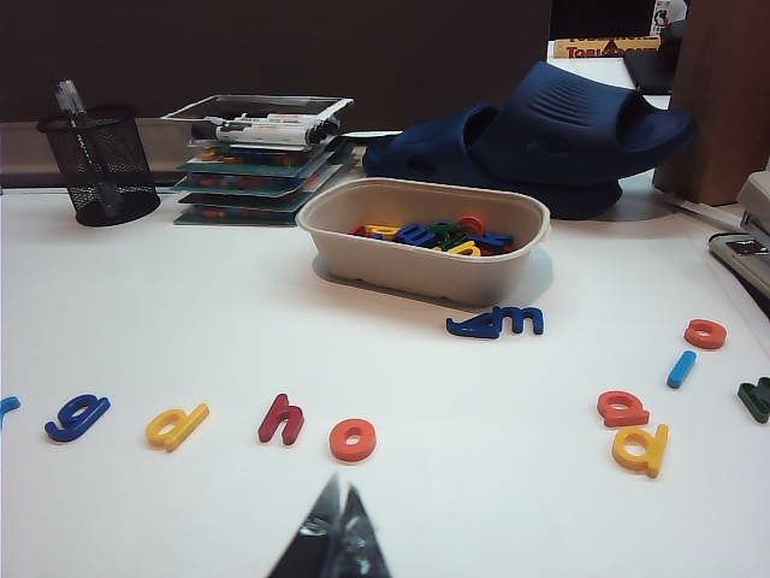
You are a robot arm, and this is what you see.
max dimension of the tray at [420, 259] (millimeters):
165
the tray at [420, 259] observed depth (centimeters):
37.2
